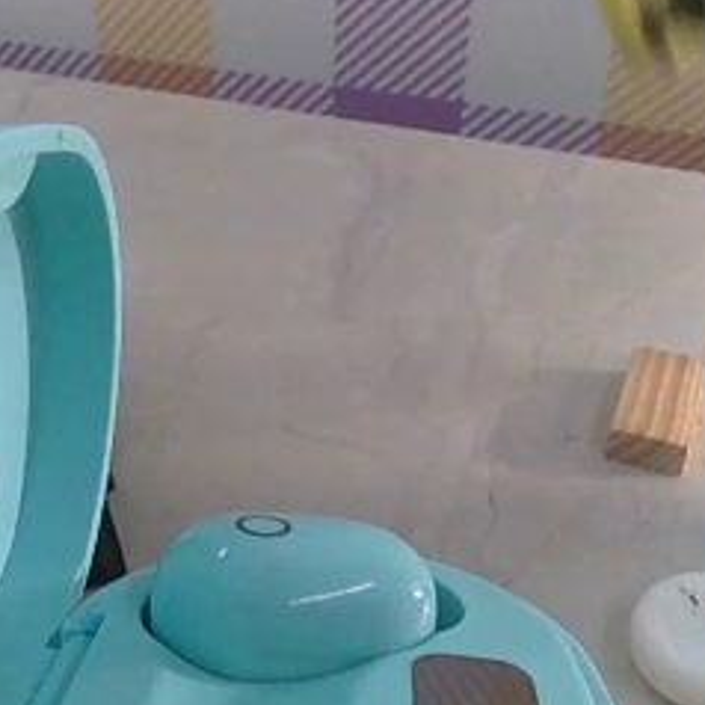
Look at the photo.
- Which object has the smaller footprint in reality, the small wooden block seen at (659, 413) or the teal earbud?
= teal earbud
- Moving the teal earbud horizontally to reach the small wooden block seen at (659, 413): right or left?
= right
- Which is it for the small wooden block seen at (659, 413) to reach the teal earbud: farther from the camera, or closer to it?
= closer
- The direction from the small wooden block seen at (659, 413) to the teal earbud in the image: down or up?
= down
